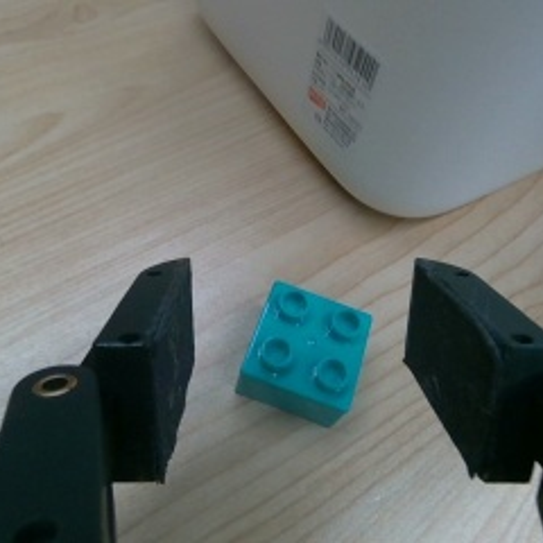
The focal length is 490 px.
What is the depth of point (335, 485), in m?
0.140
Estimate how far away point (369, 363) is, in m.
0.161
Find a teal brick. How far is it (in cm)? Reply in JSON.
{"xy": [306, 351], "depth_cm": 13.9}
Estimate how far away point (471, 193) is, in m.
0.178
